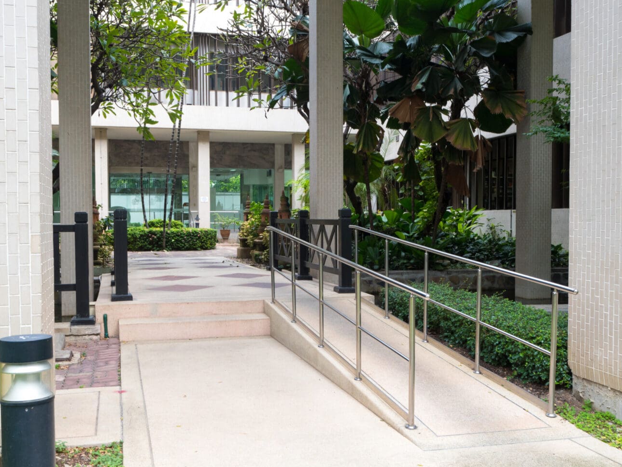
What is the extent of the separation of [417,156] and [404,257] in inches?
185

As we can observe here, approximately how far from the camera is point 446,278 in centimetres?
1040

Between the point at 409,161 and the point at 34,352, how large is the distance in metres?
9.93

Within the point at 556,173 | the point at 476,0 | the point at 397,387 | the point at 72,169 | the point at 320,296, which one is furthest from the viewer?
the point at 556,173

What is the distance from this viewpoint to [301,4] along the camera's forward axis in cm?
1344

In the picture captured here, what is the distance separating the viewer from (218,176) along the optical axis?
3096 centimetres

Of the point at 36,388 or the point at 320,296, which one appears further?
the point at 320,296

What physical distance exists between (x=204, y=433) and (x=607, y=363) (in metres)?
2.94

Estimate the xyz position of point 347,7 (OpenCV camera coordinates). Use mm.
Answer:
(568, -3508, 9910)

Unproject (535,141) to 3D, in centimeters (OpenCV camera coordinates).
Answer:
(355, -144, 1001)

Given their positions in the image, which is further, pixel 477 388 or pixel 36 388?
pixel 477 388

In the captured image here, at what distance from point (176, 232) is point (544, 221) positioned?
1465 centimetres

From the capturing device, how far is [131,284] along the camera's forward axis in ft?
31.9

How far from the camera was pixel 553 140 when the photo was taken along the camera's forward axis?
8.59m

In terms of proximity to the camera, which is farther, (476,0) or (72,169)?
(476,0)

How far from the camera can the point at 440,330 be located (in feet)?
23.8

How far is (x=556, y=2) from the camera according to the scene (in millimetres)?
12914

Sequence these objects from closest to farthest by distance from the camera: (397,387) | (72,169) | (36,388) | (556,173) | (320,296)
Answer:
1. (36,388)
2. (397,387)
3. (320,296)
4. (72,169)
5. (556,173)

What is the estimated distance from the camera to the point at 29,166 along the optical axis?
3455 millimetres

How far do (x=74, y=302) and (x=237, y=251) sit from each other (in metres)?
9.67

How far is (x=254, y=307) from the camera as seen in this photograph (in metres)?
7.83

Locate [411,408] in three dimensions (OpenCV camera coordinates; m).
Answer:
(0.69, 1.20, 4.32)

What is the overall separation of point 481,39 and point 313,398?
6.80 m
